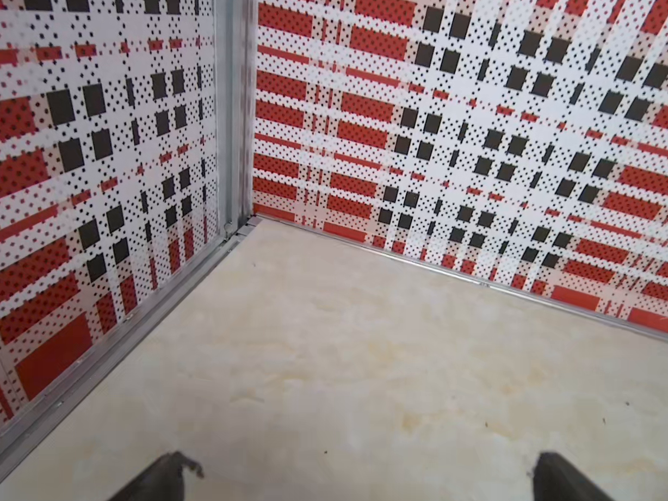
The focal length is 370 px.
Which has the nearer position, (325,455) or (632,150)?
(325,455)

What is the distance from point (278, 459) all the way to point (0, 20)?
12.24 inches

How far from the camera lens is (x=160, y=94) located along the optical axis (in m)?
0.382

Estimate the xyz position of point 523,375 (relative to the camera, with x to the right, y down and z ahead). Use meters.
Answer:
(0.202, 0.124, 0.370)

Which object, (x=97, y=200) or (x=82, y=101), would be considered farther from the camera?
(x=97, y=200)

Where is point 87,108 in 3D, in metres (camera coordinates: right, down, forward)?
(-0.192, -0.103, 0.305)

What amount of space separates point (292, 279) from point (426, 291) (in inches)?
6.69

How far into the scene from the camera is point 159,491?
85 millimetres

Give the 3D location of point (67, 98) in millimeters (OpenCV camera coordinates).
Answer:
(-194, -104, 286)

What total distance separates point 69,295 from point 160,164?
0.492ft

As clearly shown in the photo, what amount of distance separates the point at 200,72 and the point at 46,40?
0.611ft

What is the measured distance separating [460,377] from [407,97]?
315 mm

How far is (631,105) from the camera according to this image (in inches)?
15.83

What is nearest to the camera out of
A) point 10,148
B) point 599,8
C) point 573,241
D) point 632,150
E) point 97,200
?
point 10,148

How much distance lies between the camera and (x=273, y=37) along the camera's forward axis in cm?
45.9

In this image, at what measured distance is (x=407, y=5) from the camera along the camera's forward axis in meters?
0.410

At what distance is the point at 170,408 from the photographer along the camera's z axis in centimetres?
28.6

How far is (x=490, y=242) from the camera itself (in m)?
0.524

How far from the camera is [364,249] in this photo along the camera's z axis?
528 millimetres

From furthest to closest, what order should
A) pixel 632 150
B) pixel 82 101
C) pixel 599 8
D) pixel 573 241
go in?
pixel 573 241, pixel 632 150, pixel 599 8, pixel 82 101

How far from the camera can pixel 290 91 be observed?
1.593 feet

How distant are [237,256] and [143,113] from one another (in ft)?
0.564

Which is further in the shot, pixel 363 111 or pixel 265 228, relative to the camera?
pixel 265 228
